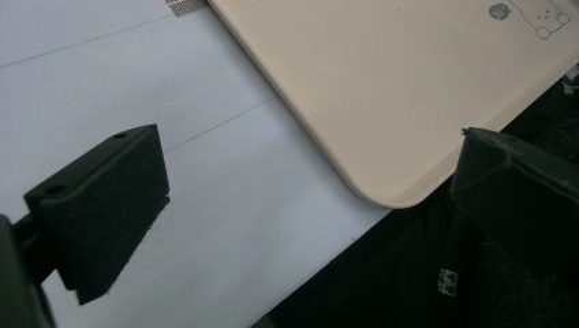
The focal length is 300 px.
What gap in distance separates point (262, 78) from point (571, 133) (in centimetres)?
25.6

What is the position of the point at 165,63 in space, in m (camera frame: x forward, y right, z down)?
(0.194, -0.081, -0.066)

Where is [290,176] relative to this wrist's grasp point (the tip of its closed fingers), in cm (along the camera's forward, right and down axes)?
(7.7, -0.4, 1.3)

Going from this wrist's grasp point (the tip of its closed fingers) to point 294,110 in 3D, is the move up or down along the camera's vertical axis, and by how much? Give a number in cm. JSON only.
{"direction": "up", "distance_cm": 3.1}

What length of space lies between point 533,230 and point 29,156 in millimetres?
211

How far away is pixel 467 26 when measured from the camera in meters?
0.277

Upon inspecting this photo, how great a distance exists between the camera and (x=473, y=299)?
0.715 ft

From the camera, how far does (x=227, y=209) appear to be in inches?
6.63

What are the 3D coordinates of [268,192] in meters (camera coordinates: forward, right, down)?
(0.178, -0.013, 0.017)

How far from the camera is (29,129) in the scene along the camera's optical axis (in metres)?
0.159

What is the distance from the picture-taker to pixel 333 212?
0.183 metres

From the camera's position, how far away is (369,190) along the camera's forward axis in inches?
7.48

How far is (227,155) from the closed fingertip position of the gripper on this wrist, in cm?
8.4

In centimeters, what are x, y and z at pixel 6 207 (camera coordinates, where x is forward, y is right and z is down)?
(14.3, -13.8, 2.1)

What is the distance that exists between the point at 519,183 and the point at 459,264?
0.673 ft

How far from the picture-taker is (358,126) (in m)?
0.207

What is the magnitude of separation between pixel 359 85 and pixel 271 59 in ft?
0.223

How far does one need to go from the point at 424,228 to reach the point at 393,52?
15.3cm

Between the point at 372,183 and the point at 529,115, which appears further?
the point at 529,115

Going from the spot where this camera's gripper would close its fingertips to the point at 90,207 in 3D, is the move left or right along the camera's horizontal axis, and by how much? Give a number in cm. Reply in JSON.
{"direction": "left", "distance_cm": 4.6}

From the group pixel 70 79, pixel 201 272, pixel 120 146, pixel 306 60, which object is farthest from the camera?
pixel 306 60

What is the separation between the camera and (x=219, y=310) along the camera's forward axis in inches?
5.84

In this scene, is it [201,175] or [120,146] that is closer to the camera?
[120,146]

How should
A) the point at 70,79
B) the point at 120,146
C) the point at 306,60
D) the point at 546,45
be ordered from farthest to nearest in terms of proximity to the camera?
the point at 546,45, the point at 306,60, the point at 70,79, the point at 120,146

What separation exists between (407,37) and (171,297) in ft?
0.850

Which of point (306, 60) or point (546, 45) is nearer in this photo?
point (306, 60)

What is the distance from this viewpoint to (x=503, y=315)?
0.652ft
